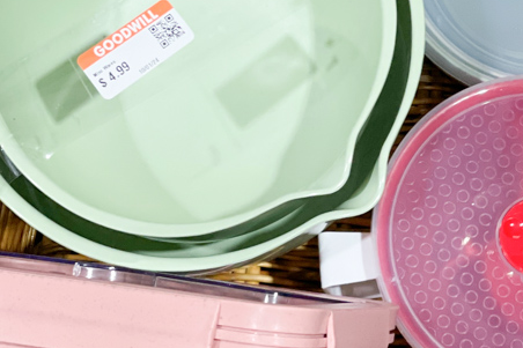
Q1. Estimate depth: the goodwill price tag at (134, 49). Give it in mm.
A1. approximately 630 mm

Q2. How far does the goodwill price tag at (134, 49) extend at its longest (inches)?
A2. approximately 2.2 in

